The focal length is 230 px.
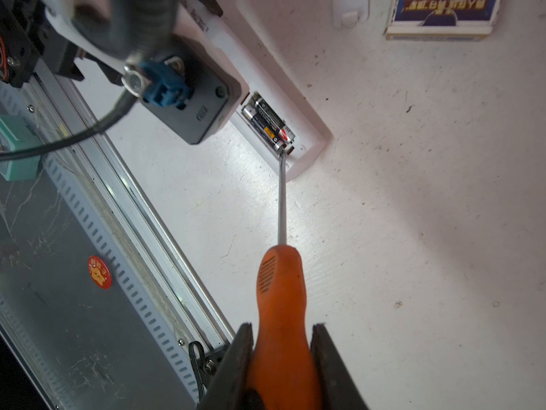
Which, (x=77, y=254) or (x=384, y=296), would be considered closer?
(x=384, y=296)

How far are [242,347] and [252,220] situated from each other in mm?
164

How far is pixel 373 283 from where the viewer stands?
8.16 inches

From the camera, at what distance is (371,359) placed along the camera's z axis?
22.4 centimetres

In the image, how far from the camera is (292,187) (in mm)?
215

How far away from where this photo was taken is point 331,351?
0.246 ft

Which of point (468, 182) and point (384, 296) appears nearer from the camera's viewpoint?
point (468, 182)

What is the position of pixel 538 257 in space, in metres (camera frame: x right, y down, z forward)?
(0.193, 0.035, 0.159)

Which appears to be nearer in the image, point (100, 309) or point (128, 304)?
point (128, 304)

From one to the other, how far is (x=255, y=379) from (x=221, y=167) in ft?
0.644

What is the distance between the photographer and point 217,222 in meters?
0.256

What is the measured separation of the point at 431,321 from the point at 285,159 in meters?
0.184

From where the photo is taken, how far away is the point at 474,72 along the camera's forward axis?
150 millimetres

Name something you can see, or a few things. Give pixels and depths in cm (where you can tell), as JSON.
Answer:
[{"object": "remote control", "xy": [307, 142], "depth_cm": 18.8}, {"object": "screwdriver", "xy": [281, 284]}]

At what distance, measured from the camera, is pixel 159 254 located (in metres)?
0.298

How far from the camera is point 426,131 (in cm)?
16.7

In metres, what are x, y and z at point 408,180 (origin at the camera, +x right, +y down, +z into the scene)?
(0.109, -0.019, 0.179)

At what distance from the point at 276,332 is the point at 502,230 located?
0.191 meters
